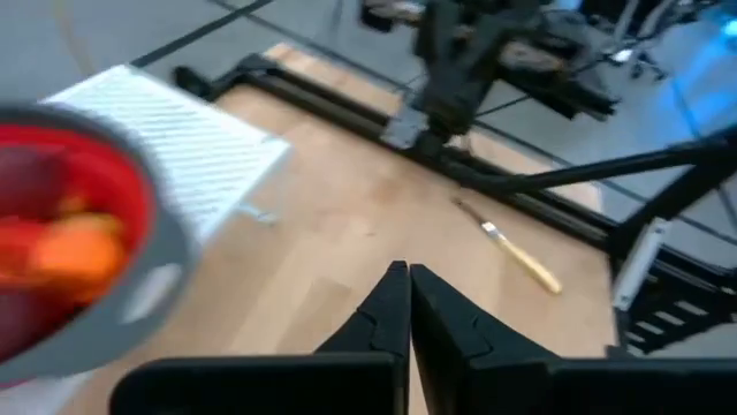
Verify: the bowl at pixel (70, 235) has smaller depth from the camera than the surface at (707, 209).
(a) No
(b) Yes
b

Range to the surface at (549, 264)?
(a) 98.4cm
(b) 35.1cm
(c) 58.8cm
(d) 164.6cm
c

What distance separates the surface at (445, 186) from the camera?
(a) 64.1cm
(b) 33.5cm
a

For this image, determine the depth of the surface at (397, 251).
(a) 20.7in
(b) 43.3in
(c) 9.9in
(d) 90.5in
a

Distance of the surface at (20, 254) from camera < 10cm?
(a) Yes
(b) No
b

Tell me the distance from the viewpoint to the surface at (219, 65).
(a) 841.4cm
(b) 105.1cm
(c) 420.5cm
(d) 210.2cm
d

